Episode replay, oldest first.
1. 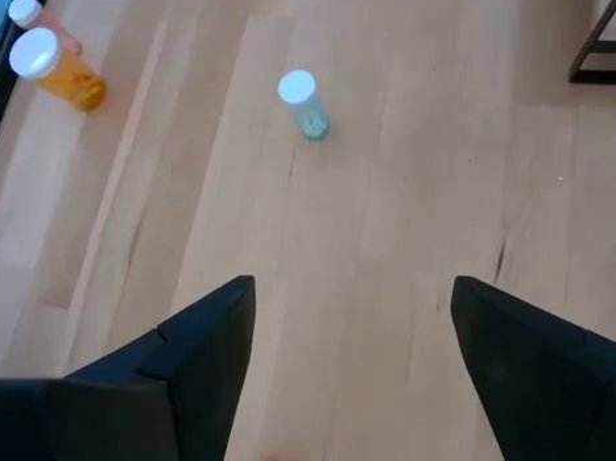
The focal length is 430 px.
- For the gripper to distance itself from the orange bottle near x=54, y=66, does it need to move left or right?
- Right
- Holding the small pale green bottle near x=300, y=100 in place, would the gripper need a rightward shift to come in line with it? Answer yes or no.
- No
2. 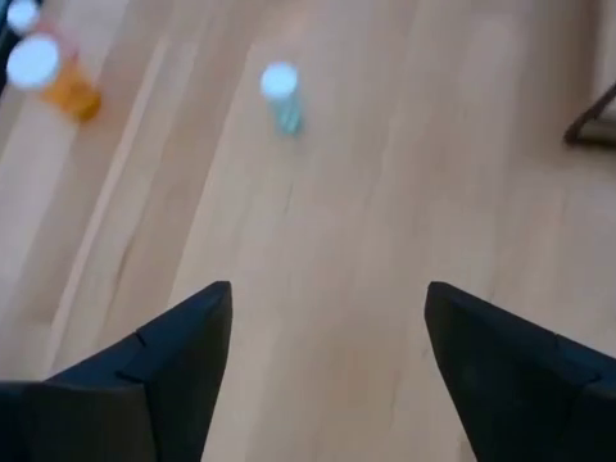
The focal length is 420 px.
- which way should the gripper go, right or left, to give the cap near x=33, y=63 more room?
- Right
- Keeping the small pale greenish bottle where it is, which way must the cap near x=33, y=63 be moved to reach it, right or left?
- Right
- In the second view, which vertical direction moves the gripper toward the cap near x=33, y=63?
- Up
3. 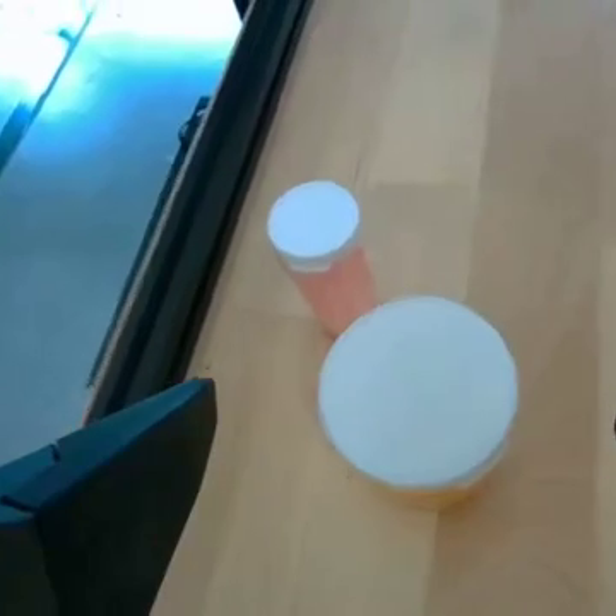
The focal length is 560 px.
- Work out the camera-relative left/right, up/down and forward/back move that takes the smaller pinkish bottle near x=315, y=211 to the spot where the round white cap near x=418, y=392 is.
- 26mm right, 46mm down and 33mm back
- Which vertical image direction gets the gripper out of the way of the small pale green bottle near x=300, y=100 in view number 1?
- Down
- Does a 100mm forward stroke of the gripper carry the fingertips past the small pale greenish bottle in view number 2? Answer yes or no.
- No
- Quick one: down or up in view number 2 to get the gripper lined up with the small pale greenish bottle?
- Up
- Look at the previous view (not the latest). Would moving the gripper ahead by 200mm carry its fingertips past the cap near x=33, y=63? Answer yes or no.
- No
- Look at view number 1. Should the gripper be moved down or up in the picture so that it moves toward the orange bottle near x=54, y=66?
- Up
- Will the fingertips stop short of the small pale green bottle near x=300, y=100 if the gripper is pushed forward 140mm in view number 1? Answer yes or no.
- Yes
